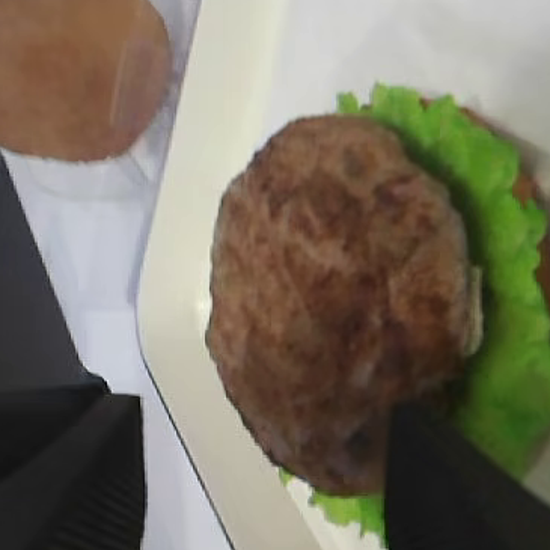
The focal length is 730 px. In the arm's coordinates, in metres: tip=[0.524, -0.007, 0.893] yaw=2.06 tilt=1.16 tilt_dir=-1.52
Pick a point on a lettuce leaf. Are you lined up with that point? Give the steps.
Lettuce leaf: pixel (523, 374)
Going straight down, the gripper lands at: (505, 415)
Error right in the image ≈ 0.003 m
Error up in the image ≈ 0.008 m
Image right, in the arm's axes = (cos(yaw), sin(yaw)) = (cos(2.06), sin(2.06)) = (-0.470, 0.883)
Image up, in the arm's axes = (-sin(yaw), cos(yaw)) = (-0.883, -0.470)
Move = error right · image right + error up · image up = 0.003 · (-0.470, 0.883) + 0.008 · (-0.883, -0.470) = (-0.008, -0.001) m
Goal = tip + move = (0.524, -0.007) + (-0.008, -0.001) = (0.516, -0.008) m
Length of the move = √((-0.008)² + (-0.001)²) = 0.008 m
Lined up (within 0.02 m)? 0.008 < 0.02, so yes
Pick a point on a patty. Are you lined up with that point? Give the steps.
Patty: pixel (342, 299)
Going straight down, the gripper lands at: (505, 415)
Error right in the image ≈ -0.025 m
Error up in the image ≈ 0.023 m
Image right, in the arm's axes = (cos(yaw), sin(yaw)) = (cos(2.06), sin(2.06)) = (-0.470, 0.883)
Image up, in the arm's axes = (-sin(yaw), cos(yaw)) = (-0.883, -0.470)
Move = error right · image right + error up · image up = -0.025 · (-0.470, 0.883) + 0.023 · (-0.883, -0.470) = (-0.009, -0.033) m
Goal = tip + move = (0.524, -0.007) + (-0.009, -0.033) = (0.515, -0.040) m
Length of the move = √((-0.009)² + (-0.033)²) = 0.034 m
Lined up (within 0.02 m)? 0.034 ≥ 0.02, so no
